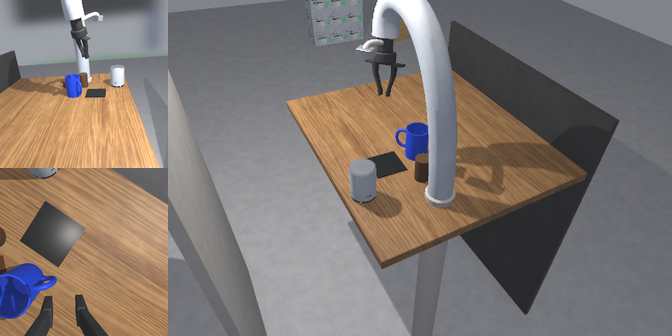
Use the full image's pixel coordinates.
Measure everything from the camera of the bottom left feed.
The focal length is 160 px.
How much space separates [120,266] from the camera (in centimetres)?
35.4

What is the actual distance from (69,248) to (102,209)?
0.348ft

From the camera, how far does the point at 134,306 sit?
364 mm

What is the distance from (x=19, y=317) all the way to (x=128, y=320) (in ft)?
0.799

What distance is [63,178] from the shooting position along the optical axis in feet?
1.088

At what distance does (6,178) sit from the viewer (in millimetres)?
329

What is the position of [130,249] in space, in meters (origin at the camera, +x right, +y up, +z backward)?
(0.096, 0.005, -0.350)

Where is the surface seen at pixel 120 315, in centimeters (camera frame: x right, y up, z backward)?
(7.8, -13.8, -36.5)

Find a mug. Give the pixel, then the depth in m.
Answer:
(14,292), 0.335 m

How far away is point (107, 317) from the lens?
365 mm

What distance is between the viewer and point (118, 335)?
1.215 feet

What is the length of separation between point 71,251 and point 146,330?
23.7 centimetres

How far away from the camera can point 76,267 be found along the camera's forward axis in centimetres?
35.2

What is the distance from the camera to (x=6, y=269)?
1.146 feet

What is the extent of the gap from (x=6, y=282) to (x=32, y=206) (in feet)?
0.548

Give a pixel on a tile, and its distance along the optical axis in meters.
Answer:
[52, 234], 0.339 meters
